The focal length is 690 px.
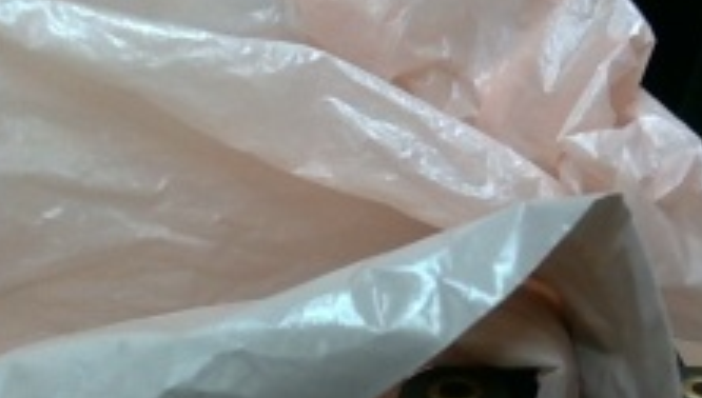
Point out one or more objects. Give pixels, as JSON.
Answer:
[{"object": "pink plastic bag", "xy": [197, 143]}]

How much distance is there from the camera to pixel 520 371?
0.08m

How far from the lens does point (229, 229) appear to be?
6.42 inches

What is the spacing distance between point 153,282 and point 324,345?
0.312 ft

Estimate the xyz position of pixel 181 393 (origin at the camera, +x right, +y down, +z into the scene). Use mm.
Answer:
(-19, 22, 81)

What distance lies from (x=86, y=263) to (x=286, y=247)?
43 mm

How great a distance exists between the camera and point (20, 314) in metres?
0.16

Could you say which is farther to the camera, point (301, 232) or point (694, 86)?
point (694, 86)

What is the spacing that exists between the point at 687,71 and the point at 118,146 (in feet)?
5.14

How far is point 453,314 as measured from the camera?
72 mm

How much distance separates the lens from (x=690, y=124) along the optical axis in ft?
4.99

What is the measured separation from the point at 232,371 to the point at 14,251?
102 millimetres

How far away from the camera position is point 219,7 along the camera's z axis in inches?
7.02

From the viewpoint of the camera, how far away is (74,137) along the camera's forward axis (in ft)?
0.53

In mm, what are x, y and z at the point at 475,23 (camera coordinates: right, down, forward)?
(29, -41, 160)

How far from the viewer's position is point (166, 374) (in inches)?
3.21
